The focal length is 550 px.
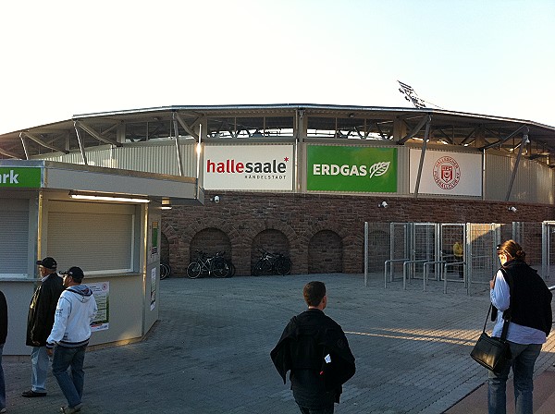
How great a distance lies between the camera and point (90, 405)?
6.02 metres

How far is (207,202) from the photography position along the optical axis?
22.5 m

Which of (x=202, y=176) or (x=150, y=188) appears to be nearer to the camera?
(x=150, y=188)

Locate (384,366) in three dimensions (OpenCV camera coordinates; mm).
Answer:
(1523, 2275, 7871)

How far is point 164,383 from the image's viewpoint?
6.90 m

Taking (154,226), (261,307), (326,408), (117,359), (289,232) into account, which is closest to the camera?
(326,408)

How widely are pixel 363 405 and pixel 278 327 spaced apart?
4.71 meters

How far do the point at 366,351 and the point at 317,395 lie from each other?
17.2 feet

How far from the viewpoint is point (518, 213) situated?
92.3 ft

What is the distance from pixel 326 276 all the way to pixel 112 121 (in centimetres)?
1306

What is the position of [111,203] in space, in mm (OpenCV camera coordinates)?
(-2686, -52, 8930)

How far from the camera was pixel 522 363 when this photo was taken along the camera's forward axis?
491 centimetres

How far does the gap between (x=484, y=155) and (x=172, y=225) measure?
15369 millimetres

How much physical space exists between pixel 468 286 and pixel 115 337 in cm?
1100

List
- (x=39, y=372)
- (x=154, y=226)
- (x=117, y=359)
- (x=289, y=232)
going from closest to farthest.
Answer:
1. (x=39, y=372)
2. (x=117, y=359)
3. (x=154, y=226)
4. (x=289, y=232)

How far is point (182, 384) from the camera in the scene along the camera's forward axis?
6.82 metres

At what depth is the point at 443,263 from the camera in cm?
1841

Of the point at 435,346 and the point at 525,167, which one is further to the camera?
the point at 525,167

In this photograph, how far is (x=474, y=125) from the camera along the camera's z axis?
2673 centimetres

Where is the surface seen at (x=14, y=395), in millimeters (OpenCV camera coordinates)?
(-3017, 2169, 6328)

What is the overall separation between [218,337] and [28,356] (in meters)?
3.11

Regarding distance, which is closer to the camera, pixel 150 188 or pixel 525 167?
pixel 150 188

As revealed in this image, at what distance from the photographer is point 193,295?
15.9 m
